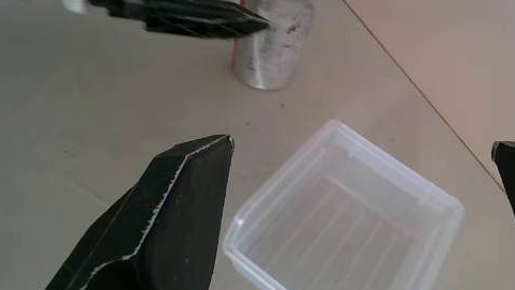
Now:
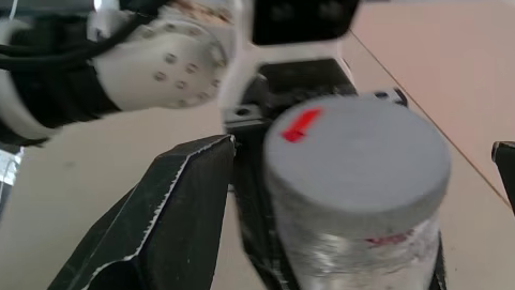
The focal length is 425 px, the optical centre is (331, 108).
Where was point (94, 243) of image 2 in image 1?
on the gripper
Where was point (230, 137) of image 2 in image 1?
on the gripper
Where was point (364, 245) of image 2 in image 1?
moved
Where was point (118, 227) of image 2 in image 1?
on the gripper
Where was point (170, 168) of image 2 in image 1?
on the gripper
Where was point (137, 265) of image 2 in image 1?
on the gripper
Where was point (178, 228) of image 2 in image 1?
on the gripper
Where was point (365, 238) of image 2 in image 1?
moved
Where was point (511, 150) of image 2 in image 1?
on the gripper
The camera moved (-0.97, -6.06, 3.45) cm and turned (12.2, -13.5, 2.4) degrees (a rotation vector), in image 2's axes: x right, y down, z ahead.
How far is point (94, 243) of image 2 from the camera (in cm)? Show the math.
Match in image 1: it moves with the camera, so can't triangulate
Estimated depth: about 5.9 cm
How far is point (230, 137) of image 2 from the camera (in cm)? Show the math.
Match in image 1: it moves with the camera, so can't triangulate
Estimated depth: about 9.9 cm
